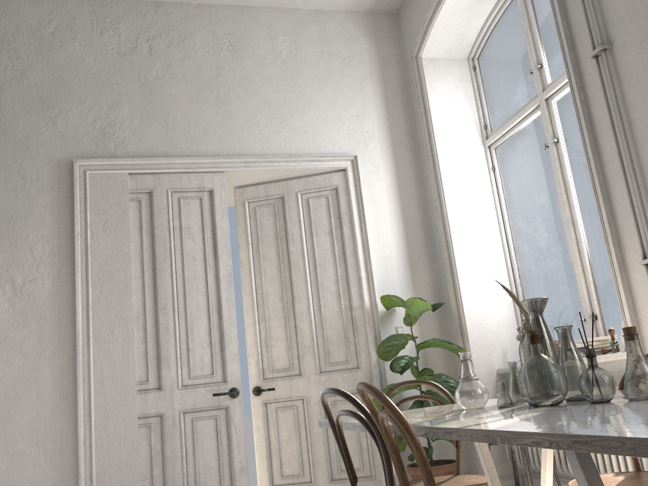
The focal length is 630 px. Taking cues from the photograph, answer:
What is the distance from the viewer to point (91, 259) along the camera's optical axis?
192 inches

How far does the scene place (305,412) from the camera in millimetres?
5203

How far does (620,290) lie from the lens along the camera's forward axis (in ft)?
11.0

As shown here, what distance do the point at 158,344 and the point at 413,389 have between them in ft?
6.90

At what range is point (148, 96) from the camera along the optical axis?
5.32 meters

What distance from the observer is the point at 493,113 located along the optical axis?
17.9 ft

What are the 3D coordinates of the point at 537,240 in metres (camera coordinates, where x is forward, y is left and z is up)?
(4.94, -1.68, 0.02)

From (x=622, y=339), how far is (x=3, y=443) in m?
4.16

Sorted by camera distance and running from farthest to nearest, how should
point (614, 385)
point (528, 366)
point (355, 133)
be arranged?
point (355, 133), point (528, 366), point (614, 385)

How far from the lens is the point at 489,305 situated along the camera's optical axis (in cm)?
517

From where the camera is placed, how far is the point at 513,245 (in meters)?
5.27

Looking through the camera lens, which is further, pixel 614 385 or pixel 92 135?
pixel 92 135

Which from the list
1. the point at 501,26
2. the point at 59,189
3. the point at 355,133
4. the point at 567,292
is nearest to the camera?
the point at 567,292

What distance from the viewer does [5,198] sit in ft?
15.8

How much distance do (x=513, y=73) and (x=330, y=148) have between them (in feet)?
5.44

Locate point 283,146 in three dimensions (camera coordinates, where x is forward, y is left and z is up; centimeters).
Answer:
(550, 36, 85)

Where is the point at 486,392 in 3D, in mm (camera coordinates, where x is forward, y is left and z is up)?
(2429, -626, -578)

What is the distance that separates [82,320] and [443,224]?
9.84 ft

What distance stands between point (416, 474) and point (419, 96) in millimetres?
3189

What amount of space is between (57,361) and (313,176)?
2.58 meters

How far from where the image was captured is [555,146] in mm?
4610

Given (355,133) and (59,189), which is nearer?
(59,189)

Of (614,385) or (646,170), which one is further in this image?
(646,170)
